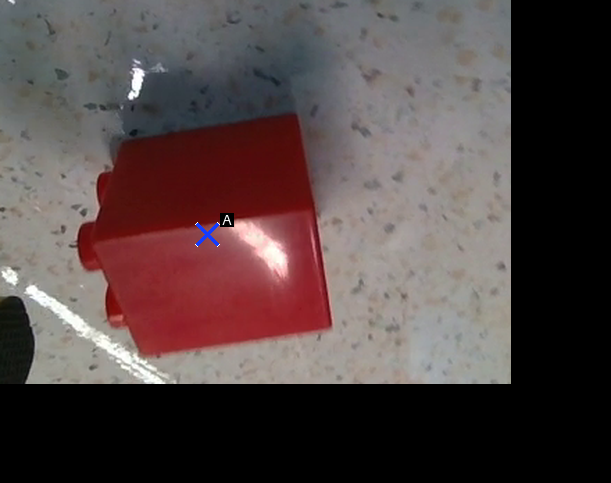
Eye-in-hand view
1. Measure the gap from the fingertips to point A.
0.8 inches.
